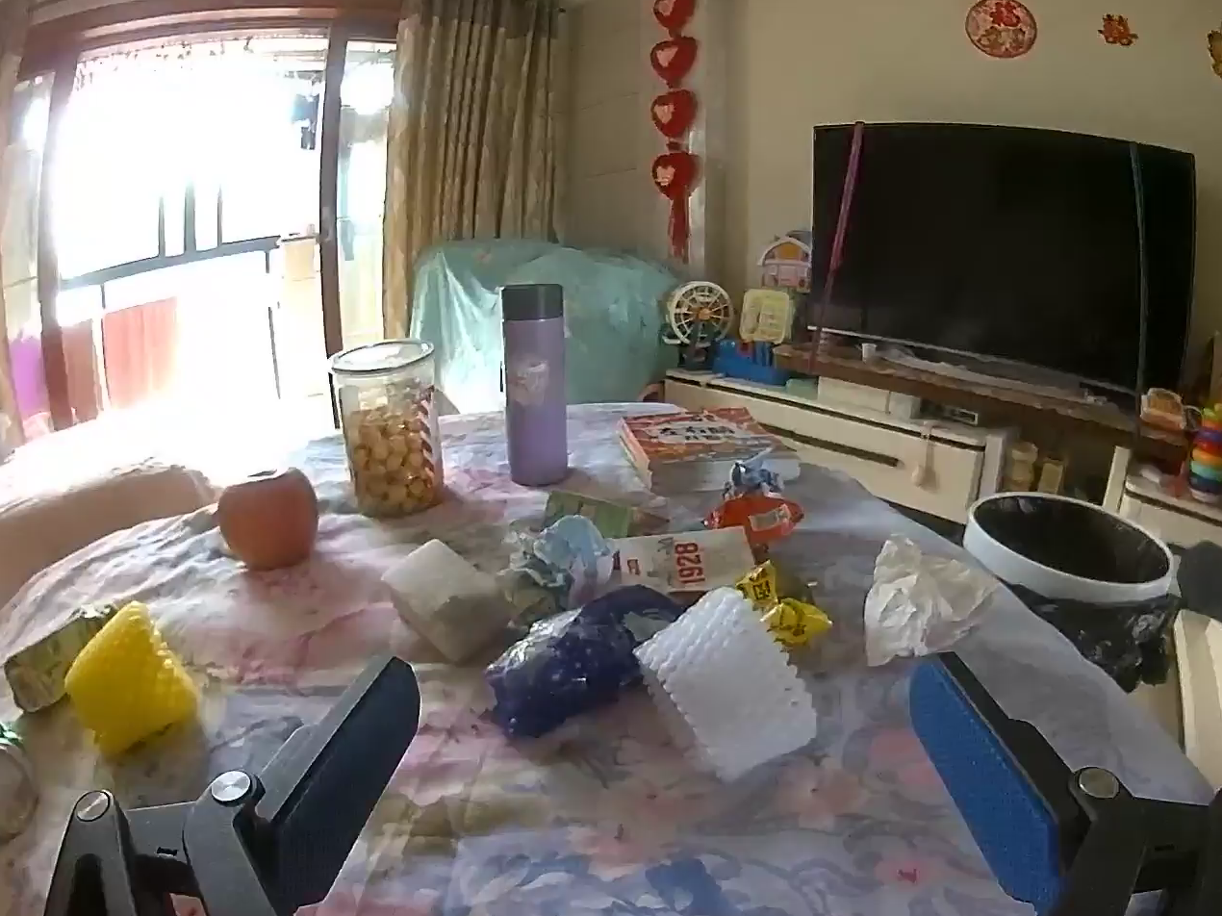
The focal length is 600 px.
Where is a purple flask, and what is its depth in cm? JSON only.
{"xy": [532, 309], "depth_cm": 56.4}
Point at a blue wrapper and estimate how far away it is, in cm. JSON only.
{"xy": [574, 661], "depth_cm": 28.4}
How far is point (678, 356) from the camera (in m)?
2.079
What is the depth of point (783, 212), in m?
1.950
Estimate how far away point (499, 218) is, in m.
2.374
